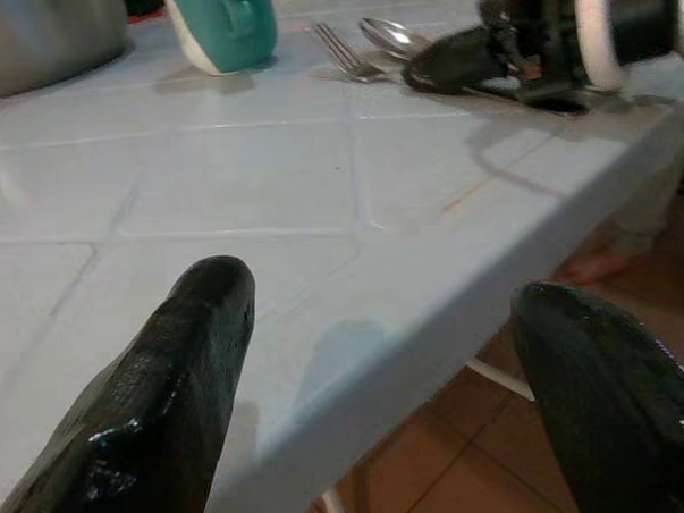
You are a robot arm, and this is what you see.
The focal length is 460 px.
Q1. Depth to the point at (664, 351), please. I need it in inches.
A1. The distance between the lens and the point at (664, 351) is 2.6 in.

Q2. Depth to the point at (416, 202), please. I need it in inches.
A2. The distance between the lens and the point at (416, 202) is 7.4 in.

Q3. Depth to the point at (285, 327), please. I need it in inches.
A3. The distance between the lens and the point at (285, 327) is 5.7 in.

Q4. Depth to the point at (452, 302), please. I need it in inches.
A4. The distance between the lens and the point at (452, 302) is 5.8 in.

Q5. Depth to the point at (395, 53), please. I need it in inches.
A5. The distance between the lens and the point at (395, 53) is 13.0 in.

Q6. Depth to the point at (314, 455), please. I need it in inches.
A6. The distance between the lens and the point at (314, 455) is 5.0 in.

